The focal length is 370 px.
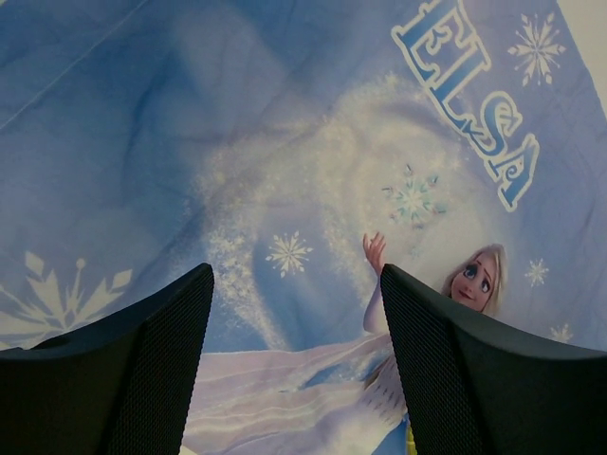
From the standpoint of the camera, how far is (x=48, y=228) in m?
0.271

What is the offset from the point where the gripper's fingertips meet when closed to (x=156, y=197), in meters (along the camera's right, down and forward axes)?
(-0.113, -0.043, 0.141)

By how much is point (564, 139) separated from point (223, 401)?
459mm

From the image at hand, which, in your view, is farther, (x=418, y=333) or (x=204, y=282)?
(x=204, y=282)

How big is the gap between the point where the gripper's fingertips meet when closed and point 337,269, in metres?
0.210

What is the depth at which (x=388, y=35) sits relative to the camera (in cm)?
32.7

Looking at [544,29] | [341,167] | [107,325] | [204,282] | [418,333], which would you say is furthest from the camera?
[544,29]

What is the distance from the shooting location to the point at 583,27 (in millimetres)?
400

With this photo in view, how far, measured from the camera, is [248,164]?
1.006 feet

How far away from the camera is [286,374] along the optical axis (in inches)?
14.09

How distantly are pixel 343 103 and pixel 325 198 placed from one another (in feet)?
0.276

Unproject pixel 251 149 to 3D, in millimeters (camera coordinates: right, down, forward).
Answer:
(-43, -66, 306)

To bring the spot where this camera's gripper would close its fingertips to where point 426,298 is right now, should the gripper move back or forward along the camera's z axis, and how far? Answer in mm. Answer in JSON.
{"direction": "back", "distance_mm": 41}

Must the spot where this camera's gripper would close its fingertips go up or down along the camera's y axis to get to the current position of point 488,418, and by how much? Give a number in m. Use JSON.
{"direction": "down", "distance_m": 0.018}

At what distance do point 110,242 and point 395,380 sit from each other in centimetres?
31.5

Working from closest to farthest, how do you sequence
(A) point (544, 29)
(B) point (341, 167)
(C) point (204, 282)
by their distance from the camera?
(C) point (204, 282)
(B) point (341, 167)
(A) point (544, 29)

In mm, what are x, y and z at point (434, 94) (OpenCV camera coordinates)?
(124, -129, 353)

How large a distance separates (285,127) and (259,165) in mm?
39

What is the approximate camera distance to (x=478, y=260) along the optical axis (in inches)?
15.80

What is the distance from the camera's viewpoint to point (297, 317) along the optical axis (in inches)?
13.82

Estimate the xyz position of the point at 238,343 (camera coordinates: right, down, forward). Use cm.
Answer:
(-6.0, 10.3, 33.7)

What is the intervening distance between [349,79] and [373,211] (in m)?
0.121

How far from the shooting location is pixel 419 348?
10.9cm

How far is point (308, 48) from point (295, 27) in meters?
0.019

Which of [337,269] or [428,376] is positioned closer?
[428,376]

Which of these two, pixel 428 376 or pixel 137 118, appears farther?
pixel 137 118

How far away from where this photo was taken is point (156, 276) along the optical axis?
0.300 meters
